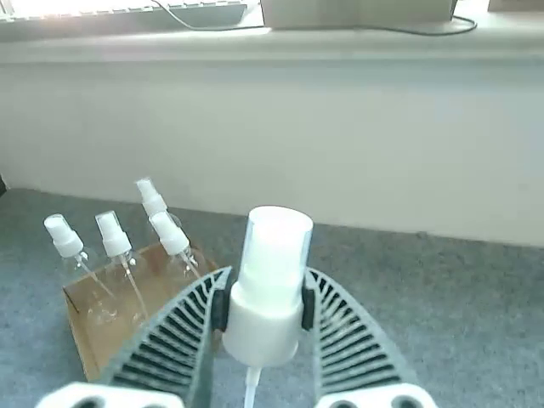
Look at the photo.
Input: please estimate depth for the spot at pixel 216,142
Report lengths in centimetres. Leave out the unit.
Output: 51.9
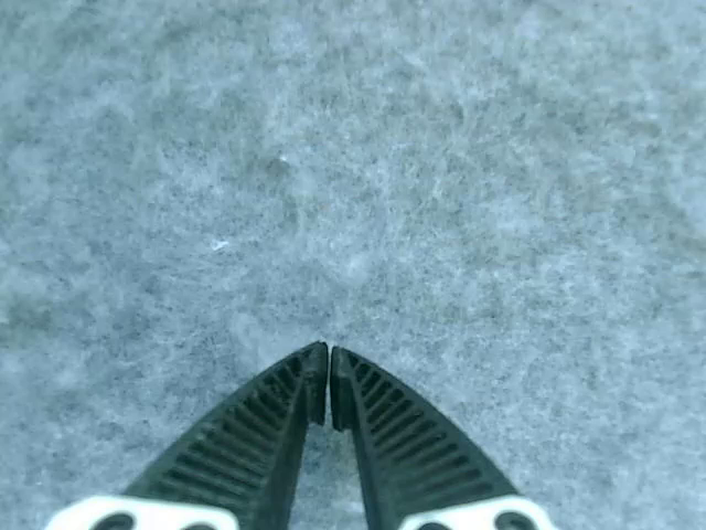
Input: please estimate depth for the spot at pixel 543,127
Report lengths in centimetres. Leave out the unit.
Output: 13.8
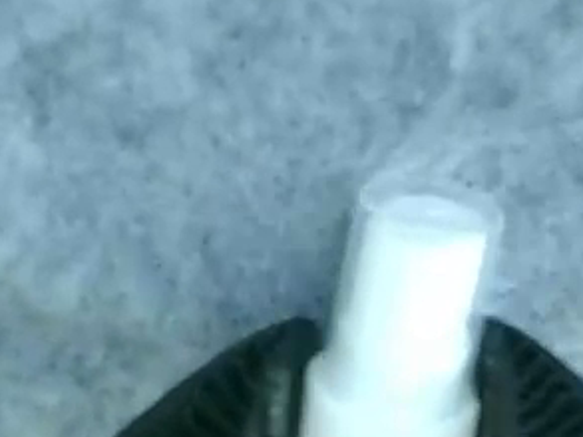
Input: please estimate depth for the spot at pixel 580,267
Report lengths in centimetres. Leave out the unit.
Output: 10.8
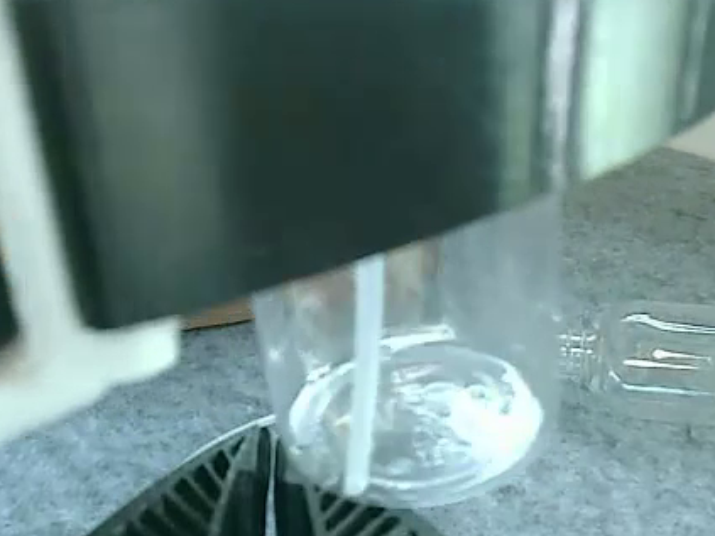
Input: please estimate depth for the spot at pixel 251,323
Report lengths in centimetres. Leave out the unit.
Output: 29.9
